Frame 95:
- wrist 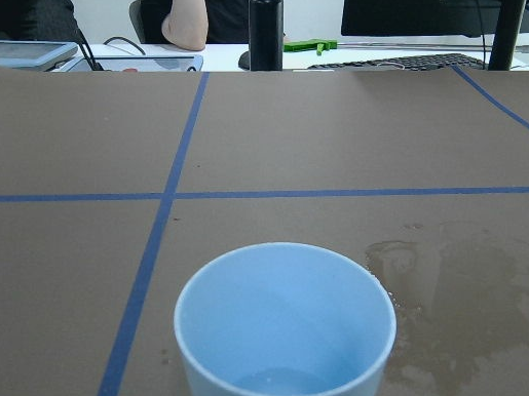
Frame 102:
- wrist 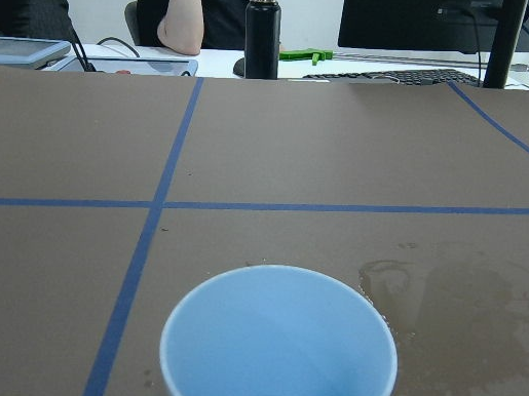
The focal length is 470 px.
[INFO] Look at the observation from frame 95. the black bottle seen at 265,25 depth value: 93.7 centimeters
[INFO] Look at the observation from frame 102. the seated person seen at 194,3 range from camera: 119.2 centimeters
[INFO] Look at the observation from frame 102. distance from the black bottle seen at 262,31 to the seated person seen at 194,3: 35.3 centimeters
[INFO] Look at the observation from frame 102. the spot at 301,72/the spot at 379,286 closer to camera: the spot at 379,286
